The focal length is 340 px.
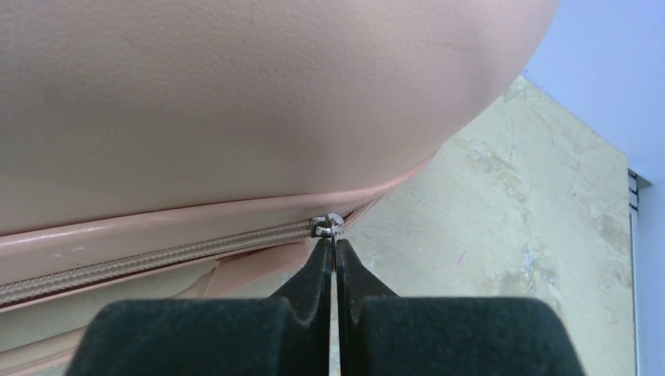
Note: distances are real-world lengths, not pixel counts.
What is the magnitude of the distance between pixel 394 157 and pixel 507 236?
28.8 cm

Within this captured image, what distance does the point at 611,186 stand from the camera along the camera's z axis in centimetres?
44.5

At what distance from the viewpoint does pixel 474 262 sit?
31.2cm

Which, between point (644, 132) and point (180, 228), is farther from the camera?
point (644, 132)

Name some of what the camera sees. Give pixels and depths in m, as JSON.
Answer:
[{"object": "zipper tape", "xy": [157, 257], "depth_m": 0.099}, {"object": "shell", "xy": [236, 102], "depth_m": 0.063}]

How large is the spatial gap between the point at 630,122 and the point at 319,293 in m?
0.547

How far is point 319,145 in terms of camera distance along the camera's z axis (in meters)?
0.082

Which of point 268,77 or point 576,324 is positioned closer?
point 268,77

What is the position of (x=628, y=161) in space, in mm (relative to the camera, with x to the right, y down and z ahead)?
(423, -46, 492)

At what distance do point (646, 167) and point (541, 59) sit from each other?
0.236m

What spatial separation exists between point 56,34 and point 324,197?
0.247ft

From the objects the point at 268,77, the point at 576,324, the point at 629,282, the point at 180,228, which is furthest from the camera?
the point at 629,282

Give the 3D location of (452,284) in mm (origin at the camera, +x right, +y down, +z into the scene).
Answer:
(98, 79, 293)

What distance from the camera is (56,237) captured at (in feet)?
0.243

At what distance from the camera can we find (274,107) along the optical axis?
2.66 inches

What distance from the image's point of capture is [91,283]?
0.096 m

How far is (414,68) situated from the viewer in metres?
0.072

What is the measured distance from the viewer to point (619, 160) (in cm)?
47.6
